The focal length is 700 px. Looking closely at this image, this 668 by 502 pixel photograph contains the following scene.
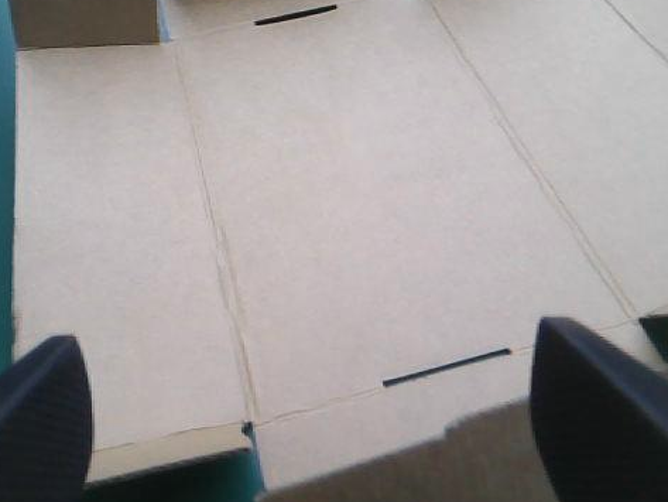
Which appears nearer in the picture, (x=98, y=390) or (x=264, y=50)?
(x=98, y=390)

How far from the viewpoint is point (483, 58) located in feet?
1.44

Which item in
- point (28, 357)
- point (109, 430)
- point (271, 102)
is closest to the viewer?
point (28, 357)

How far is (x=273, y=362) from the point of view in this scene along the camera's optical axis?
321mm

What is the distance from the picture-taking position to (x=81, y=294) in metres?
0.35

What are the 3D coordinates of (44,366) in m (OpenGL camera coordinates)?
(-0.042, -0.017, -0.102)

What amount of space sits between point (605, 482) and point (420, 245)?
257mm

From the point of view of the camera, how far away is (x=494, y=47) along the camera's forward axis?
44.4 centimetres

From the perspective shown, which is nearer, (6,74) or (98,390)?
(98,390)

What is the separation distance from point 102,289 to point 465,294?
178 millimetres

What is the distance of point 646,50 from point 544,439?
15.17 inches

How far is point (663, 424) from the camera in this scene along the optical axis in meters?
0.09

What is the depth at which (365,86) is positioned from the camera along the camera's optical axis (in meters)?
0.43

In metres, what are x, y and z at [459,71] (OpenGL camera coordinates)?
(0.078, 0.112, -0.433)

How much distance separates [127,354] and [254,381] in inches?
2.45

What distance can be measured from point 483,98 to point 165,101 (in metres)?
0.20

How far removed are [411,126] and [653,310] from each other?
16.0cm

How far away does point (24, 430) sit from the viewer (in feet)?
0.31

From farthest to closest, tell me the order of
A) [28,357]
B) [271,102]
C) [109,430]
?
[271,102] → [109,430] → [28,357]

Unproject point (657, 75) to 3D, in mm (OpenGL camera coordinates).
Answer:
(191, 105, -420)

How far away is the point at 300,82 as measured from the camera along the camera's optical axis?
435 millimetres

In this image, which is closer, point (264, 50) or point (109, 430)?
point (109, 430)

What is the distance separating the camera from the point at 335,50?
45.3 centimetres
